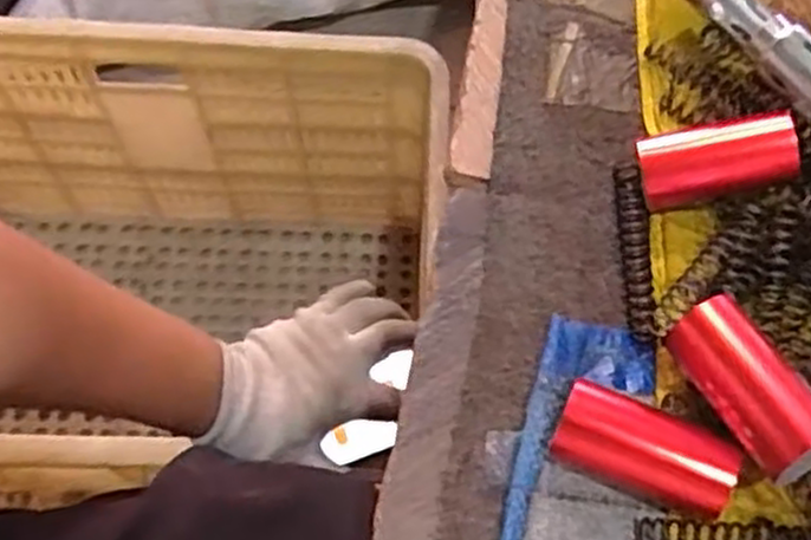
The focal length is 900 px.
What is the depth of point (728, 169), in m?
0.35
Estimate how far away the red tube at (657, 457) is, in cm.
30.9
